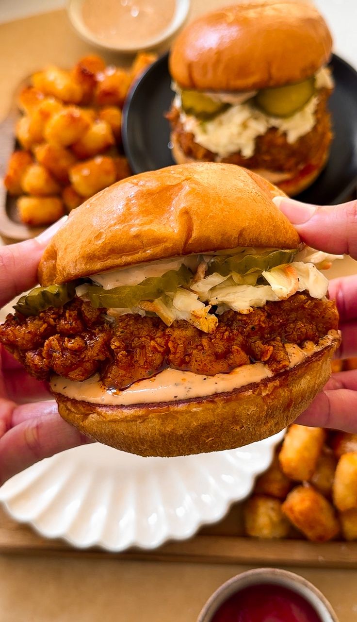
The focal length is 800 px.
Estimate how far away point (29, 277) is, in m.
0.373
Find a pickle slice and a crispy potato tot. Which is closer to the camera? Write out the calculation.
Pickle slice: pixel (139, 290), depth: about 31.5 cm
Crispy potato tot: pixel (311, 513), depth: about 38.9 cm
Comparison: 31.5 < 38.9
Answer: pickle slice
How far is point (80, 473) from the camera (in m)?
0.436
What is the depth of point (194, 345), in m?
0.320
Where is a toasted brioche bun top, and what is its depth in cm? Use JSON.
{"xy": [167, 220], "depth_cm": 30.3}
